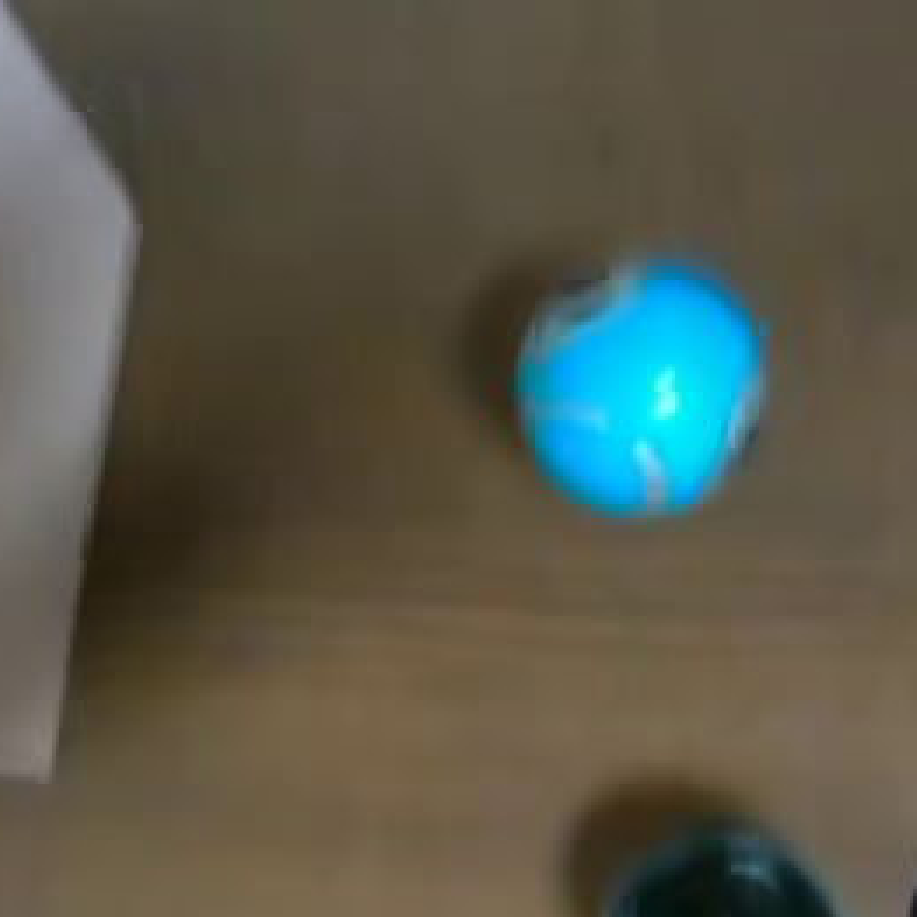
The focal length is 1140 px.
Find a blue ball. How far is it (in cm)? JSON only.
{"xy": [642, 355], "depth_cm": 25.7}
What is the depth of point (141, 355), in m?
0.361
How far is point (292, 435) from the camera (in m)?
0.339
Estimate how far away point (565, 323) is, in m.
0.268
